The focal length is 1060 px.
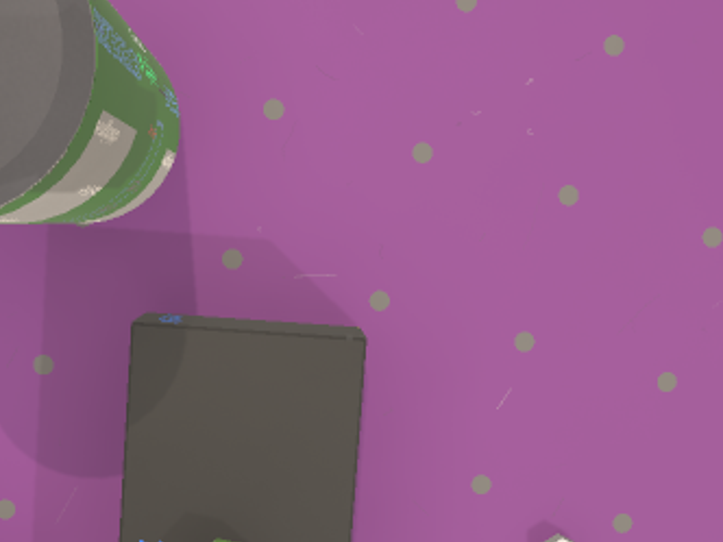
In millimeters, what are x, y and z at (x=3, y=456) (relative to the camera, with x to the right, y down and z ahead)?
(-100, 52, 290)

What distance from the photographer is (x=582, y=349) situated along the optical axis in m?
0.300

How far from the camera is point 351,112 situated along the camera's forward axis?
0.293 meters

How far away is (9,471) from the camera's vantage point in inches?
11.44

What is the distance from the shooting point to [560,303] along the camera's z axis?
0.981 feet

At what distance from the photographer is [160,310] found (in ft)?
0.956

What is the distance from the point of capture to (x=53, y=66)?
156 mm

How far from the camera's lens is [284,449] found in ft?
0.871

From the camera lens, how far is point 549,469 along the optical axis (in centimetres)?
30.1

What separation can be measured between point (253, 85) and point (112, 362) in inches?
3.37

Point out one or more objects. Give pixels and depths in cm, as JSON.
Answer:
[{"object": "box", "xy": [253, 479], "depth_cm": 26.5}]

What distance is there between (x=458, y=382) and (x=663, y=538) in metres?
0.075

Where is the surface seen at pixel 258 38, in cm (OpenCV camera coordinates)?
(-2.8, -6.3, 29.0)
